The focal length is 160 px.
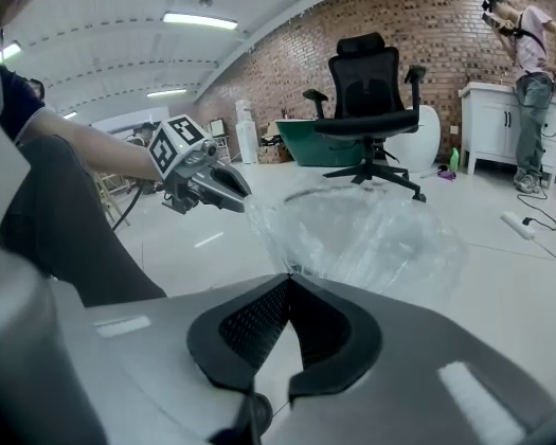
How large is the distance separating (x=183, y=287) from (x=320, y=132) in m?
0.890

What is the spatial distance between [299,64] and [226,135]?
9.162ft

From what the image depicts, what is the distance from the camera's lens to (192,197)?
0.863 feet

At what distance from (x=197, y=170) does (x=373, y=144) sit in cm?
89.8

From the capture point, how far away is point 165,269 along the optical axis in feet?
2.067

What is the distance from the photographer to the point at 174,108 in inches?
165.57

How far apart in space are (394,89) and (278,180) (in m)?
1.218

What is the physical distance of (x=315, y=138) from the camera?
1607 mm

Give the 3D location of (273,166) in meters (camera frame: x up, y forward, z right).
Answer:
(0.829, 2.296, -0.071)

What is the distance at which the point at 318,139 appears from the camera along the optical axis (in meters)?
1.592

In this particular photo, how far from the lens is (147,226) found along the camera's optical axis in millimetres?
1117

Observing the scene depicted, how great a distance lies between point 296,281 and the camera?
0.105 meters

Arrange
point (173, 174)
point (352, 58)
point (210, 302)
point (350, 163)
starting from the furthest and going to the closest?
point (350, 163), point (352, 58), point (173, 174), point (210, 302)

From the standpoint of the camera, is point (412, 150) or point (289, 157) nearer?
point (412, 150)

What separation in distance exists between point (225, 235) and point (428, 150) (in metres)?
1.726

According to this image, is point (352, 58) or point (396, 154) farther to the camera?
point (396, 154)

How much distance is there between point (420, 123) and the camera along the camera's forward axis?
873 millimetres

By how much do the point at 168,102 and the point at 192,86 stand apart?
97.0 cm

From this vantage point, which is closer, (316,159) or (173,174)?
(173,174)

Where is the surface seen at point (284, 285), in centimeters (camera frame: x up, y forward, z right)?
(-4.3, 10.6, 0.4)

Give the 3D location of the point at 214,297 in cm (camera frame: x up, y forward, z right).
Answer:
(-3.9, 7.9, -3.3)

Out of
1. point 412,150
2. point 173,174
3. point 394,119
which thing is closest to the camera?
point 173,174

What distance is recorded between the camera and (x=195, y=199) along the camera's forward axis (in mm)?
269
